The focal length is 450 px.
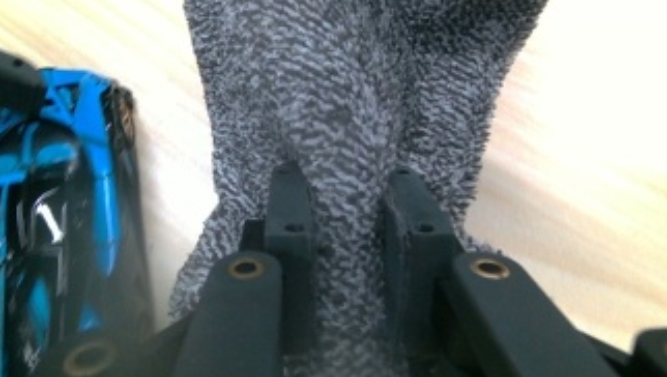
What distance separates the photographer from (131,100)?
0.19 meters

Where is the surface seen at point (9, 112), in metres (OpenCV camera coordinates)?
(-0.124, -0.029, 0.161)

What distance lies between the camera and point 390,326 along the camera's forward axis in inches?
3.11

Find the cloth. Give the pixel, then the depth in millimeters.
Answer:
(380, 54), 89 millimeters

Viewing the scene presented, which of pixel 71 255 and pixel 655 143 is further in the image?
pixel 655 143

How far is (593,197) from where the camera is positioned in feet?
0.61

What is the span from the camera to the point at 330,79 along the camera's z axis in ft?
0.26

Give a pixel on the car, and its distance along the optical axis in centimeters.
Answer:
(25,253), 12.9 centimeters

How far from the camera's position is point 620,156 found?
195mm

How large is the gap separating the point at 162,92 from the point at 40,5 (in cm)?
8.8

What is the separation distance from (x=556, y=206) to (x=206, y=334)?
0.17 m

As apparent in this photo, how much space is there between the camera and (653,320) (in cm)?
16.8

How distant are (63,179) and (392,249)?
0.12 m

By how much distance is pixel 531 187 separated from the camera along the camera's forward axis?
186 mm

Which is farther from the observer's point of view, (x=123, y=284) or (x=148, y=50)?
(x=148, y=50)

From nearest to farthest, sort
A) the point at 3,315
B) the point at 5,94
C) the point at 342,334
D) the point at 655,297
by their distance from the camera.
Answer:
the point at 342,334, the point at 3,315, the point at 5,94, the point at 655,297

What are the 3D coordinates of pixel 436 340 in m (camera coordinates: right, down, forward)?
(0.016, 0.024, 0.075)

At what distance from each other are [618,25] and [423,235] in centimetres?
21.5

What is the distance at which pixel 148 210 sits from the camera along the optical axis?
171 millimetres
